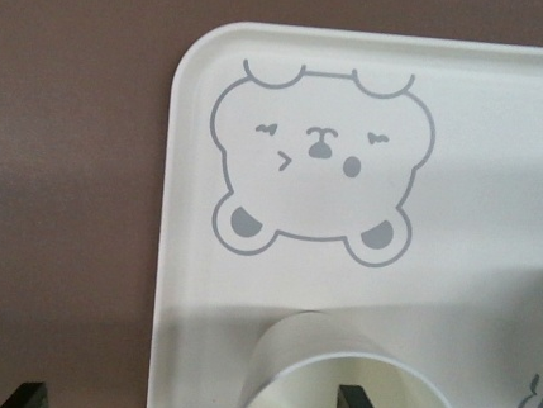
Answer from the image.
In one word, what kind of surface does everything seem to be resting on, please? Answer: Table
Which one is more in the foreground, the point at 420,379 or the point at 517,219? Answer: The point at 420,379 is closer.
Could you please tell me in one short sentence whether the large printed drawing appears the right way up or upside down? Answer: The drawing appears upside down.
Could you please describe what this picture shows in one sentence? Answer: A white tray printed with a grey cartoon bear lies on a brown surface, with a pale, round, cup-like object on it and dark gripper tips at the bottom edge.
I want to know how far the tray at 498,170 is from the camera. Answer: 239 mm from the camera.
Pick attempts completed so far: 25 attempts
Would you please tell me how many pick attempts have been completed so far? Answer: 25 attempts
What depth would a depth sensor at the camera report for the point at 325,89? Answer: The camera is 232 mm from the point at 325,89.
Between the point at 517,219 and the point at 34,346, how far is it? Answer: roughly 242 mm
